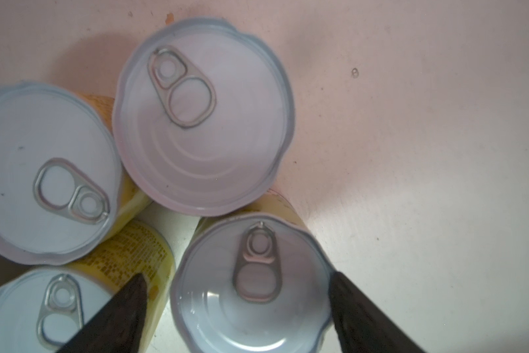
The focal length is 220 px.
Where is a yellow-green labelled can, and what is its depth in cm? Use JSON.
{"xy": [250, 305], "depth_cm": 9.7}
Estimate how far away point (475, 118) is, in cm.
14.6
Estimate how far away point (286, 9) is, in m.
0.144
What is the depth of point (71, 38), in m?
0.150
